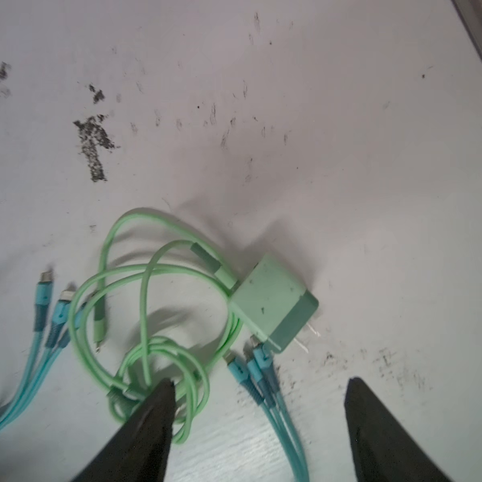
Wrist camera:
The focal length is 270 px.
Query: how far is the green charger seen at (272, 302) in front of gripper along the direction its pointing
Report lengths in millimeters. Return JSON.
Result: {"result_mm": 69}
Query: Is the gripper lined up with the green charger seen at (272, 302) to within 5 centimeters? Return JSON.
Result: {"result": true}
